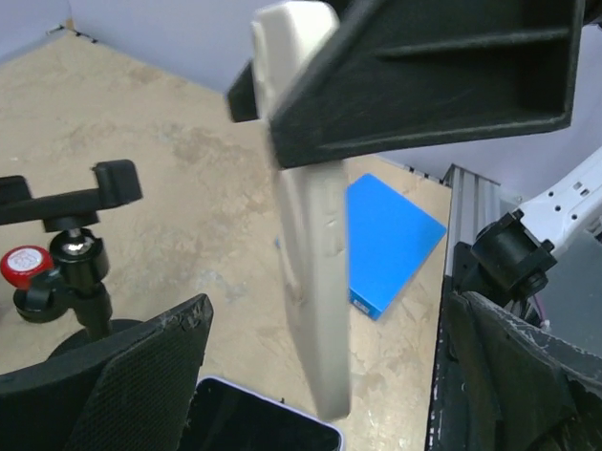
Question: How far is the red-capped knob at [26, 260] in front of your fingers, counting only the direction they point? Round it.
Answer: Roughly 13 cm

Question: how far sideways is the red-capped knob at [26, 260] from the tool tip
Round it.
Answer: Left: 27 cm

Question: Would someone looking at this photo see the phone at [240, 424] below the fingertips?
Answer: Yes

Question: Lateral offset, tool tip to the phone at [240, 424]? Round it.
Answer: Left: 10 cm

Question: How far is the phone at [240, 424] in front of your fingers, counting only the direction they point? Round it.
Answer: Roughly 4 cm

